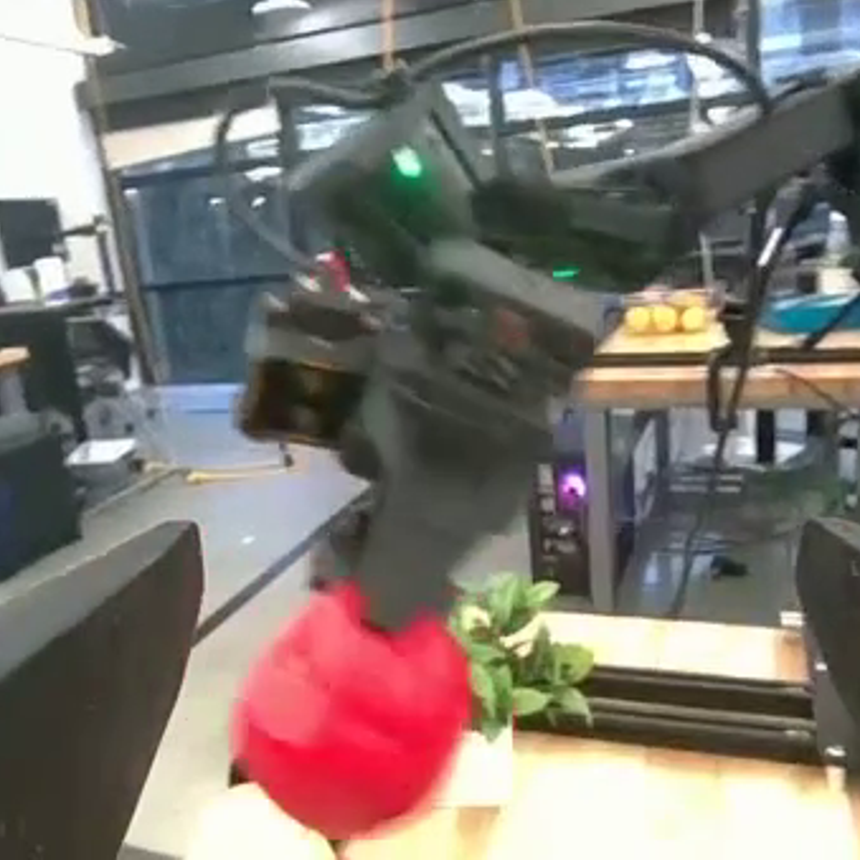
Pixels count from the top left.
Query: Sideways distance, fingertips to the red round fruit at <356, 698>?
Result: Left 30 mm.
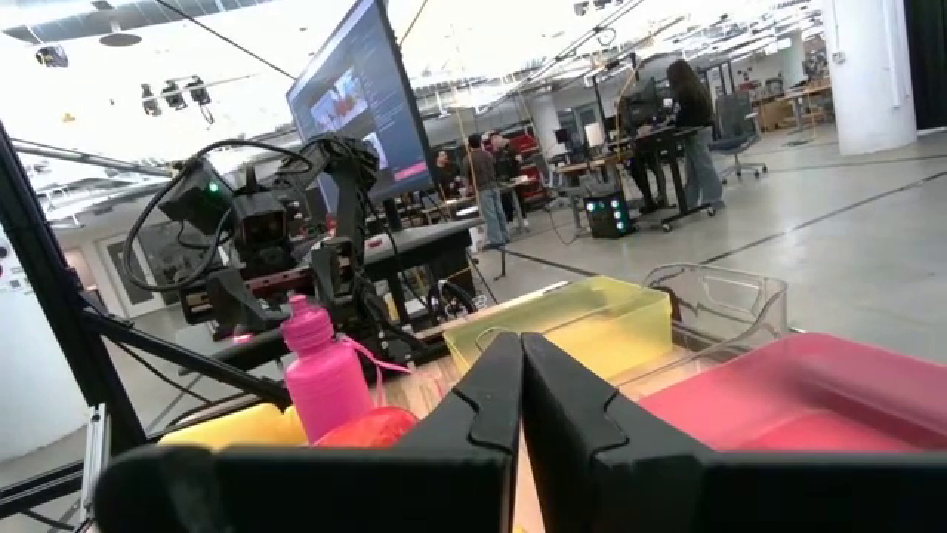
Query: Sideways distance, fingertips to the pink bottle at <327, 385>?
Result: Left 142 mm.
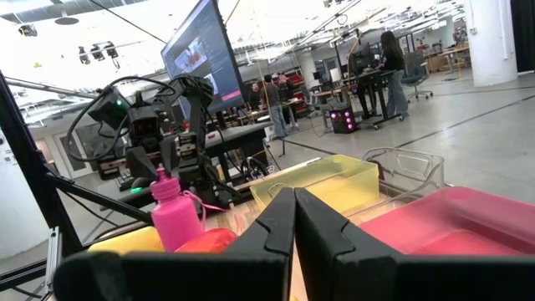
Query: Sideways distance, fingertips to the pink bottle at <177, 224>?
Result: Left 155 mm.
